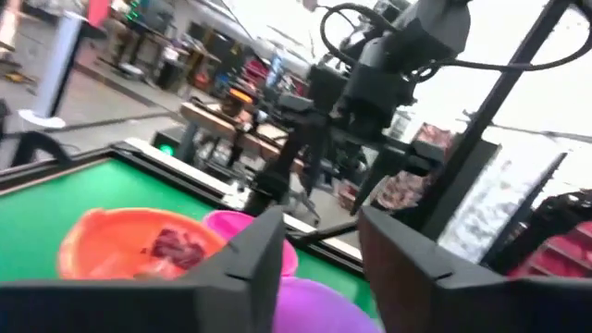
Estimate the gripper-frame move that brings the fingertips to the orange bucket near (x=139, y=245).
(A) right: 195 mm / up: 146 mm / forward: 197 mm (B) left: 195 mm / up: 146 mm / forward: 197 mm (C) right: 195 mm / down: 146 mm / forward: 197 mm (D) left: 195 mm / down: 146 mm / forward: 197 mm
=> D
